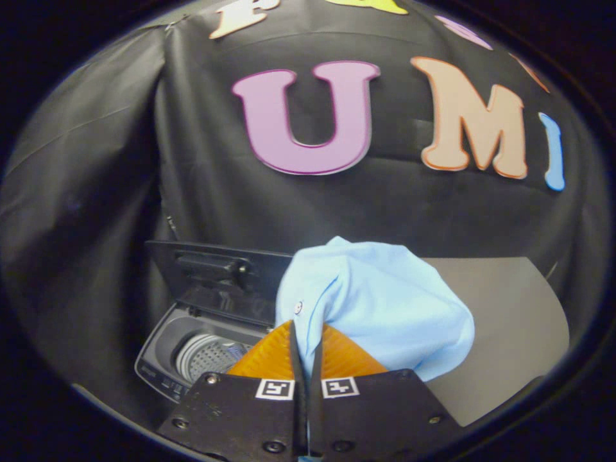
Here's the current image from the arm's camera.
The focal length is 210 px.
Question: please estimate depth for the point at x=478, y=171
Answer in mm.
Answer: The camera is 314 mm from the point at x=478, y=171.

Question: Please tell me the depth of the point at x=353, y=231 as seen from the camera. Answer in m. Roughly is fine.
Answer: The point at x=353, y=231 sits about 0.47 m away.

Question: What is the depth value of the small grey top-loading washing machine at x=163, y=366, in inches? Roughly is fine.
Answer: Depth: 10 in.

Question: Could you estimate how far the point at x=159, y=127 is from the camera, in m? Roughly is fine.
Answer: About 0.36 m.

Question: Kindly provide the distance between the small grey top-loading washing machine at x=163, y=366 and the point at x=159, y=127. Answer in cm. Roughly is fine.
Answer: Somewhere around 62 cm.

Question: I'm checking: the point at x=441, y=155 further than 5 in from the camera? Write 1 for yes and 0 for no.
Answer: 1

